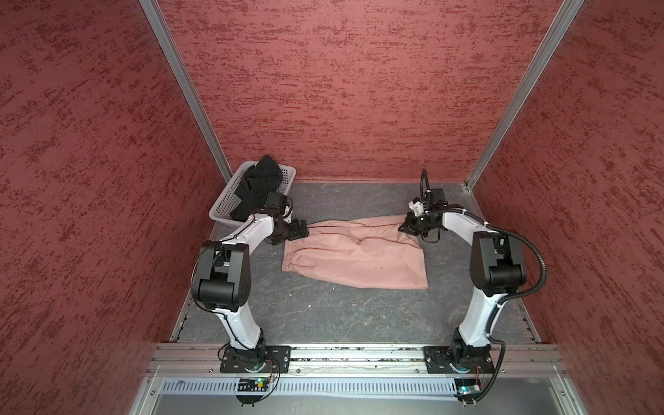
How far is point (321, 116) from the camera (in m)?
0.99
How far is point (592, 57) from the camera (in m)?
0.68
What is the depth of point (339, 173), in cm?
123.8
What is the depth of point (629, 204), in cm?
58.6
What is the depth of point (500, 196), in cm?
106.0
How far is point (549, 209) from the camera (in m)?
0.81
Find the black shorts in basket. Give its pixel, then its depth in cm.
(264, 177), 112.4 cm
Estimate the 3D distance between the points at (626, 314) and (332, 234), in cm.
80.1
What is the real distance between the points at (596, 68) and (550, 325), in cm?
75.9
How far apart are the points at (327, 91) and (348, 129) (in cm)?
17.9
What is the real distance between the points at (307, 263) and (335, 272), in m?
0.11
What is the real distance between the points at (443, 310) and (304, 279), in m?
0.50
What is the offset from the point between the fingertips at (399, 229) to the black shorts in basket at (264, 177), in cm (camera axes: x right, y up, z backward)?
-57.4, 22.1, -13.1
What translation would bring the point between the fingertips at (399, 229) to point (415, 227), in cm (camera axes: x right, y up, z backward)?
3.4, 1.4, 10.0
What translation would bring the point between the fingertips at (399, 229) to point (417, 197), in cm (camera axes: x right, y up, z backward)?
6.1, 12.4, 3.4
